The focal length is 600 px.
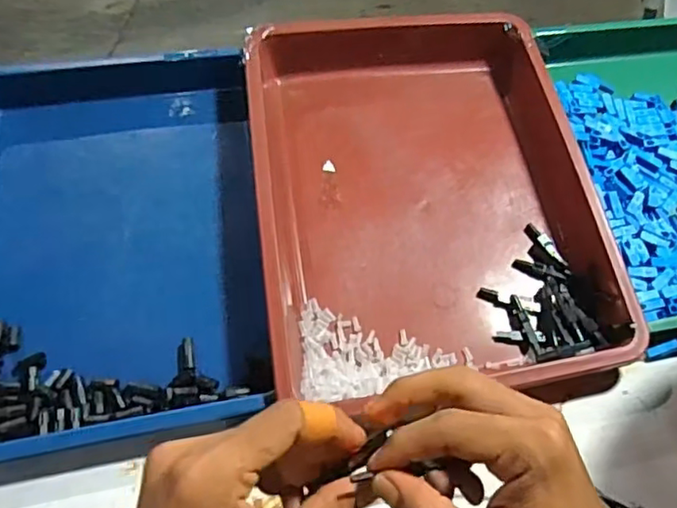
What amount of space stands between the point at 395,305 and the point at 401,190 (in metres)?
0.108

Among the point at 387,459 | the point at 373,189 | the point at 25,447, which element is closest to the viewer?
the point at 387,459

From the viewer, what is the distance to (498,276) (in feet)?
1.597

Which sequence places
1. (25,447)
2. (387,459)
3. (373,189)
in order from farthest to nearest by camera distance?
(373,189)
(25,447)
(387,459)

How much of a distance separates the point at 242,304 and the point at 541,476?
28.6 cm

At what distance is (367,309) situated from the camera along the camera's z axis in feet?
1.576

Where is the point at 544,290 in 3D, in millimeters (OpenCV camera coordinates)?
(168, 30, 475)

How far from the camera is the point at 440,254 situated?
50.2 cm

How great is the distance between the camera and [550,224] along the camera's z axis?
20.04 inches

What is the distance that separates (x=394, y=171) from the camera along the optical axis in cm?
53.6

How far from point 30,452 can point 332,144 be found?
1.033 ft

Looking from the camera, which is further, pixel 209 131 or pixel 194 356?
pixel 209 131

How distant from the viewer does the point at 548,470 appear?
255mm

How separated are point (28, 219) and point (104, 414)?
17.2 cm

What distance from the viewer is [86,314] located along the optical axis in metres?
0.480

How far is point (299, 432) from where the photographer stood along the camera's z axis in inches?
10.77

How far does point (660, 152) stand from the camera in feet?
1.725

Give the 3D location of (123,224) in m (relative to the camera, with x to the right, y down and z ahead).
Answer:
(-0.167, -0.025, 0.511)

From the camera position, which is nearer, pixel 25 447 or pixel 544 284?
pixel 25 447

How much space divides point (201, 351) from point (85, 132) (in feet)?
0.731

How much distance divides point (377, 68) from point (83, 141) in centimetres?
26.9

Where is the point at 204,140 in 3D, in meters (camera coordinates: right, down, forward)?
(-0.113, -0.100, 0.540)
